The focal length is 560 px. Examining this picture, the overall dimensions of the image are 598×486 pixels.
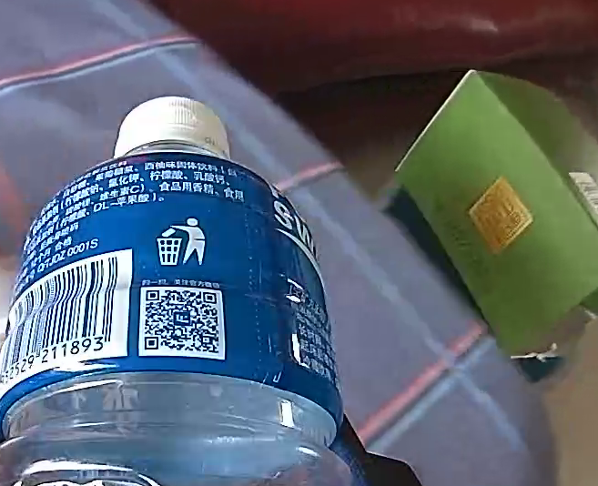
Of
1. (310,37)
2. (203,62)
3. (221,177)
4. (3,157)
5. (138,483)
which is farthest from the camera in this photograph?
(310,37)

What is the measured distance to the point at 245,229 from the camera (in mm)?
104

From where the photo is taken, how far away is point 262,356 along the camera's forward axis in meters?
0.089

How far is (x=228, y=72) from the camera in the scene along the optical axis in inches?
16.71

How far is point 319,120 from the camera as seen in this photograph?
90.6 centimetres

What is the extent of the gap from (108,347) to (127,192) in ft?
0.110

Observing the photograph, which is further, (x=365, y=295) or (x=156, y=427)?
(x=365, y=295)

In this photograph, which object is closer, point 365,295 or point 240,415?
point 240,415

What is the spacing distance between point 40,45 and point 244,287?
1.225 feet

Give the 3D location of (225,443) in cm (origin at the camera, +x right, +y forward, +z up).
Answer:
(-1.1, 8.5, -3.2)

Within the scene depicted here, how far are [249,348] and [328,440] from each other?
0.080 ft

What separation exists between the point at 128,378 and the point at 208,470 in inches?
0.78

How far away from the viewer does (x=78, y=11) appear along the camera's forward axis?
42.1 centimetres

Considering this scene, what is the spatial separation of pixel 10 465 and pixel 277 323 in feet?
0.170

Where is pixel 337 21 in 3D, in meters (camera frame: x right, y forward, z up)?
(0.066, 0.761, 0.313)

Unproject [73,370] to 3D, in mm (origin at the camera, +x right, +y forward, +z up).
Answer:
(-35, 81, -20)

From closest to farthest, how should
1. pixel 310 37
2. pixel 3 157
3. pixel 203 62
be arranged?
pixel 3 157, pixel 203 62, pixel 310 37

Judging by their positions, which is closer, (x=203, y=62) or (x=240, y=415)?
(x=240, y=415)

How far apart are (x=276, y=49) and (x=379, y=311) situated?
0.473 metres

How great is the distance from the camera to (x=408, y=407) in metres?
0.298

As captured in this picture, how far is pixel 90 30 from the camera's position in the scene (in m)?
0.408

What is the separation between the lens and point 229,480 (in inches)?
3.28

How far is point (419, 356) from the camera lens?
1.055 feet
